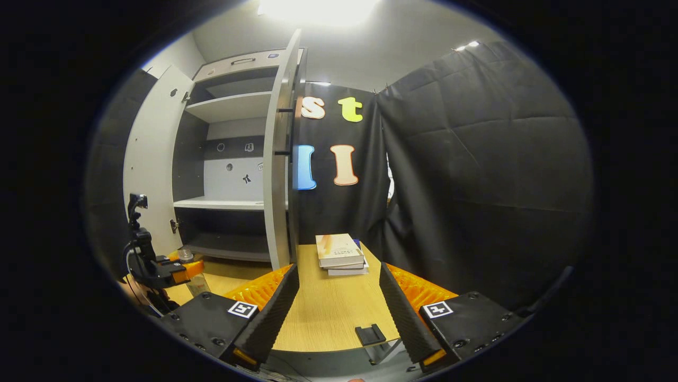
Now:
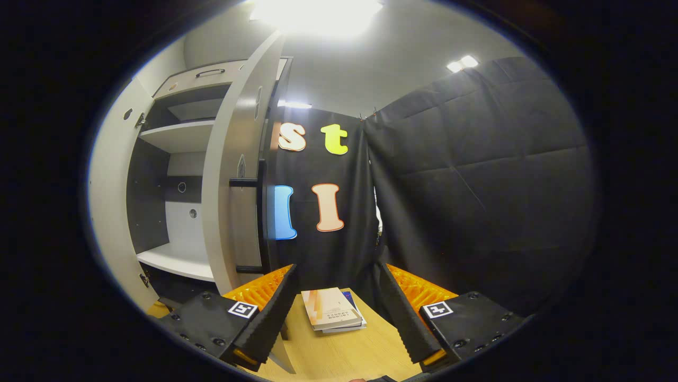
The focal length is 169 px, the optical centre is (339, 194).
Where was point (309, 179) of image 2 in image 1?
[328, 141]
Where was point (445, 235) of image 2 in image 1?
[444, 189]
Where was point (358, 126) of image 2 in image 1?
[373, 99]
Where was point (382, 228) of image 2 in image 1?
[393, 188]
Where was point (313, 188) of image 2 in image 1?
[332, 148]
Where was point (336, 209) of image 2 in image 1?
[351, 166]
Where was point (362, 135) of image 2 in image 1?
[375, 106]
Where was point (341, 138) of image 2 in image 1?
[356, 108]
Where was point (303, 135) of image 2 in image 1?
[322, 106]
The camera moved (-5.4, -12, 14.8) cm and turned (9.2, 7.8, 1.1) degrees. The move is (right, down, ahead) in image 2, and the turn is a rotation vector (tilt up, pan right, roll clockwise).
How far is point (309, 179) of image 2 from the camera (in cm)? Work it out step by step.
Match in image 1: (328, 141)
Lens distortion: too large to triangulate
Depth ≈ 91.8 cm
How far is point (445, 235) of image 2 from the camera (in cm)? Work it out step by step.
Match in image 1: (444, 189)
Lens distortion: too large to triangulate
Depth ≈ 59.1 cm
